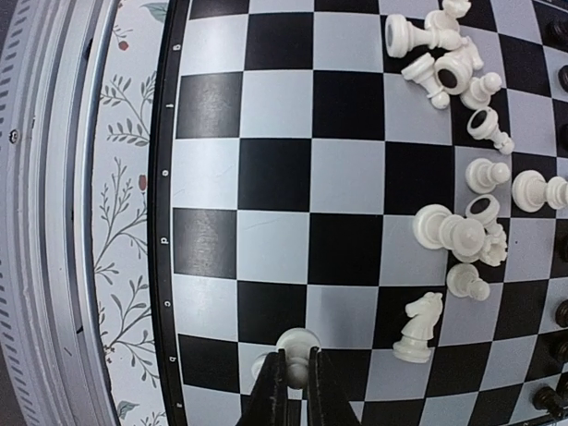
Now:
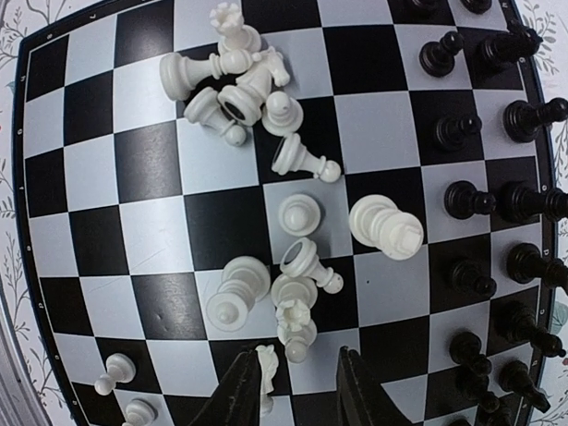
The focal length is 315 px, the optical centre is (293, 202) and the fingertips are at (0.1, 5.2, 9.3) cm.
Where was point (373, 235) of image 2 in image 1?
[550, 195]
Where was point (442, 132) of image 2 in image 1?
out of view
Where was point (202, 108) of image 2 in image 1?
[424, 70]
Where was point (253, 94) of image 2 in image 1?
[468, 70]
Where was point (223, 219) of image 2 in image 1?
[419, 169]
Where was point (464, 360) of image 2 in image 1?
out of view
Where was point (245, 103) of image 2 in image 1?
[465, 75]
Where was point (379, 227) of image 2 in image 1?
[557, 188]
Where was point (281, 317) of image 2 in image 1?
[487, 252]
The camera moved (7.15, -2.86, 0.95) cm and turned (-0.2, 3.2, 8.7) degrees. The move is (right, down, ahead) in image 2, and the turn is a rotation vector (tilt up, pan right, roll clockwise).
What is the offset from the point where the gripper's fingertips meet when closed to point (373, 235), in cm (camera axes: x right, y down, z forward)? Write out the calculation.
Same point in image 1: (550, 195)
Lens distortion: too large to triangulate
Estimated depth ≈ 9.3 cm
Right of the camera = (x - centre x) · depth / focal length = (373 - 293) · 9.3 / 315 = 2.4 cm
Down from the camera = (y - centre y) · depth / focal length = (235 - 202) · 9.3 / 315 = 1.0 cm
From the fingertips = (right, down, depth) - fingertips = (2.4, 1.0, 9.3) - (0.1, 5.2, 9.3) = (2.3, -4.2, 0.0) cm
Would closing now pinch that exact spot? no
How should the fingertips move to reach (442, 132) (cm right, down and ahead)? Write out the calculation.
Same point in image 1: out of view, so can't triangulate
Estimated depth ≈ 11.1 cm
Right of the camera ≈ 5.8 cm
Down from the camera ≈ -2.7 cm
From the fingertips = (right, down, depth) - fingertips = (5.8, -2.7, 11.1) - (0.1, 5.2, 9.3) = (5.7, -7.9, 1.8) cm
Would closing now pinch that exact spot? no
